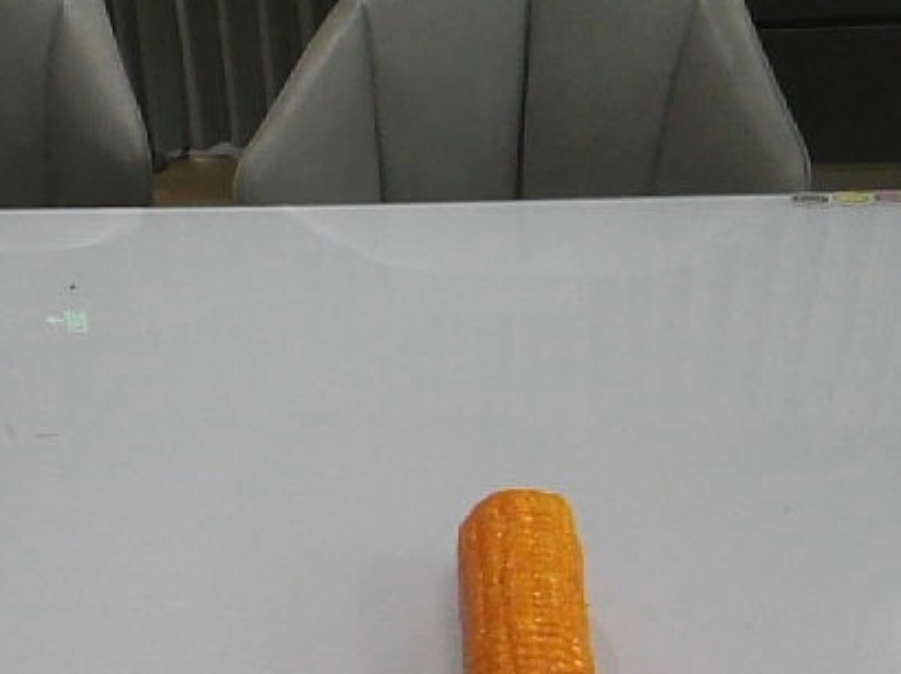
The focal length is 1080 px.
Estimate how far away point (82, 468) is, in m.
0.51
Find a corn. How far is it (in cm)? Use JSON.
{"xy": [527, 646], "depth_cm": 32.7}
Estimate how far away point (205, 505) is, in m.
0.48
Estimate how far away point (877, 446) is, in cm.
48.7
